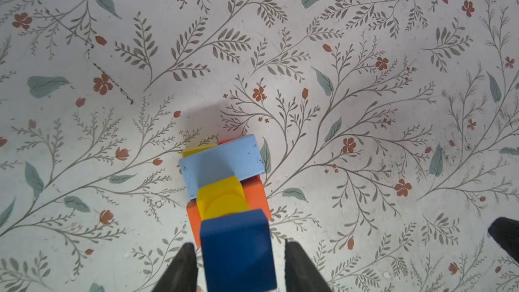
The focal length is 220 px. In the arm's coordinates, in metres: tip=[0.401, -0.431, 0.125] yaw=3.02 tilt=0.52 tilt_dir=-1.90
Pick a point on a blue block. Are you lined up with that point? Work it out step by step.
Blue block: pixel (234, 235)
Going straight down, the gripper lands at: (241, 256)
Offset right in the image: about -0.003 m
Offset up in the image: about 0.009 m
Image right, in the arm's axes = (cos(yaw), sin(yaw)) = (cos(3.02), sin(3.02)) = (-0.993, 0.121)
Image up, in the arm's axes = (-sin(yaw), cos(yaw)) = (-0.121, -0.993)
Move = offset right * image right + offset up * image up = -0.003 * (-0.993, 0.121) + 0.009 * (-0.121, -0.993) = (0.002, -0.009) m
New position = tip + move = (0.401, -0.431) + (0.002, -0.009) = (0.403, -0.440) m
Distance to move = sqrt(0.002^2 + (-0.009)^2) = 0.009 m
Lined up (within 0.02 m)? 0.009 < 0.02, so yes
